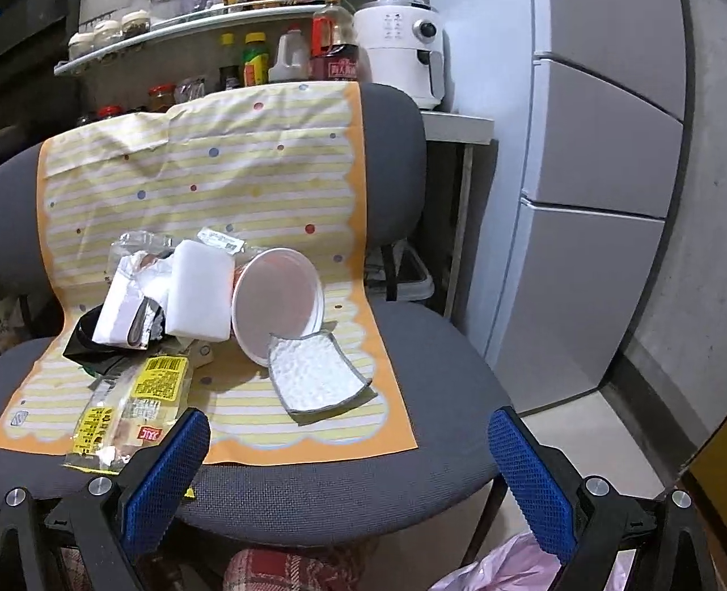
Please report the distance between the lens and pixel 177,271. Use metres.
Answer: 0.332
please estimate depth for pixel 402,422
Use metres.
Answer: 0.342
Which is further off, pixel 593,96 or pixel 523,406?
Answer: pixel 523,406
